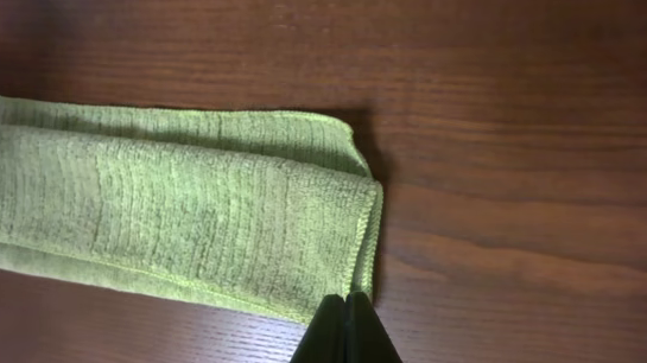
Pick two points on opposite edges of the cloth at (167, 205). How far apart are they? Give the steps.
Physical size ≈ 11.8 cm
Edge pixels: (157, 295), (178, 110)
Size in the image = √((178 - 157)² + (295 - 110)²) = 186 px
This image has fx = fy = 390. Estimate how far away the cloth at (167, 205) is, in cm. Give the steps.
Distance = focal length · physical size / size in the image = 390 · 11.8 / 186 = 24.7 cm
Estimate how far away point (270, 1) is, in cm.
23.4
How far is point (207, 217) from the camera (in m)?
0.229
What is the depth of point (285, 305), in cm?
21.5
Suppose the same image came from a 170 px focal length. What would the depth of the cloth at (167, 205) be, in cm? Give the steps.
Distance = focal length · physical size / size in the image = 170 · 11.8 / 186 = 10.8 cm
